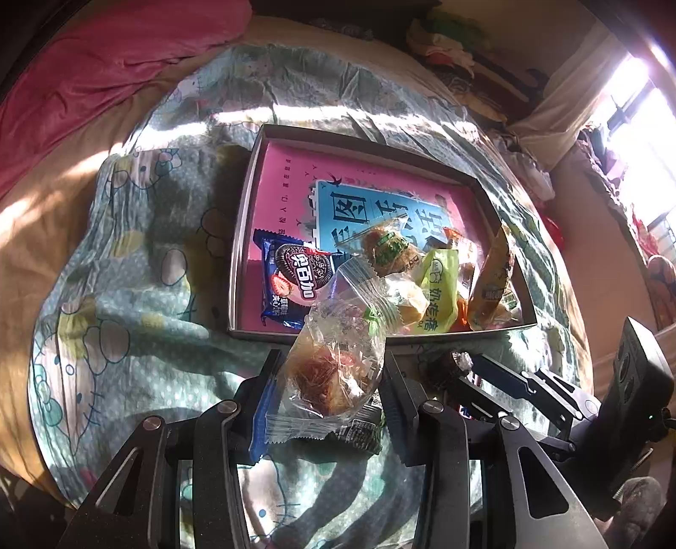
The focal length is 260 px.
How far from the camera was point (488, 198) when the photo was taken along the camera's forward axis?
0.31 m

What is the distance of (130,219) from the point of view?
0.577ft

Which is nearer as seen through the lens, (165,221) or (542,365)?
(165,221)

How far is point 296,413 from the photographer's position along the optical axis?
9.6 cm

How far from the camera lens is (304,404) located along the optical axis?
0.310 feet

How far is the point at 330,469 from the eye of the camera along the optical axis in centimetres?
14.1

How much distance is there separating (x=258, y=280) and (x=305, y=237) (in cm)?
5.8

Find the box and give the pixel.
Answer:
(243, 237)

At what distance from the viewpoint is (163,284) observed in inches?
6.09

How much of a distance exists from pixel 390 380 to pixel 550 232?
1.57 metres

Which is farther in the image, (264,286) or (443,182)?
(443,182)

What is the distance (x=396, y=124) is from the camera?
1.369 feet

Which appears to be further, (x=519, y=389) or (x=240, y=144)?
(x=240, y=144)

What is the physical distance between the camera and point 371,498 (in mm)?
137

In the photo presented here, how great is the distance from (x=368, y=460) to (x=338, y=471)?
0.02 metres

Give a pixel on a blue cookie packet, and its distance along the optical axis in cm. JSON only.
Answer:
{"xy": [292, 281], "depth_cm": 16.9}

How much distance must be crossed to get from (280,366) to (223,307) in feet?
0.28

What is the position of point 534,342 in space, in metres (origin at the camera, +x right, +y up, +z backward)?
(0.253, -0.083, -0.259)

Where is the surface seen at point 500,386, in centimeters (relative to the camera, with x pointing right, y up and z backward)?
(13.2, -8.7, -16.7)
